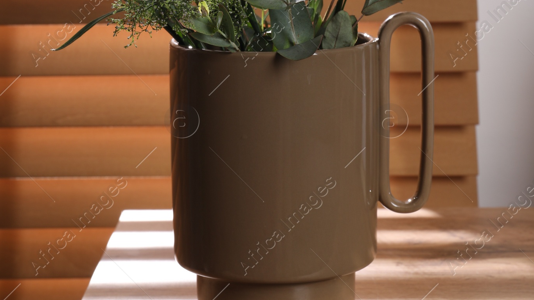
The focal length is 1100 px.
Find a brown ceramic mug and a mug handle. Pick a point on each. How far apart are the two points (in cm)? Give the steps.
Brown ceramic mug: at (286, 176), depth ≈ 50.0 cm
Mug handle: at (425, 110), depth ≈ 56.2 cm
Gap in the image plane ≈ 7.5 cm
Depth gap = 56.2 − 50.0 = 6.2 cm
Straight-line distance = √(gap in the image plane² + depth gap²) = √(7.5² + 6.2²) = 9.7 cm
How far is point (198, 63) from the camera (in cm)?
50.6
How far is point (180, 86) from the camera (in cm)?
51.9
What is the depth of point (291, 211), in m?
0.500
